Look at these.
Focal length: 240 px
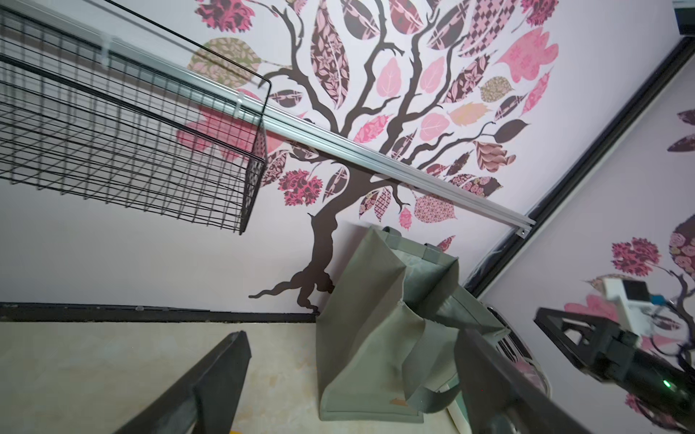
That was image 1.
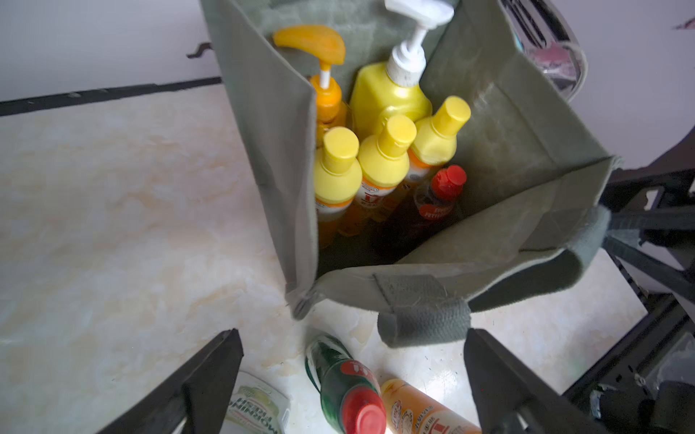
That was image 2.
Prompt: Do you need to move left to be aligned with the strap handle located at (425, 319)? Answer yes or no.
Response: No

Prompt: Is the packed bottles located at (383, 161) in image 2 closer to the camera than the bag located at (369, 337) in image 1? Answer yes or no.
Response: Yes

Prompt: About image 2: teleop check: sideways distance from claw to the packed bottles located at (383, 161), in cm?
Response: 3.1 centimeters to the right

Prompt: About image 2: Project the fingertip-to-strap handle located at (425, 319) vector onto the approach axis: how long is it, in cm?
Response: 2.6 centimeters

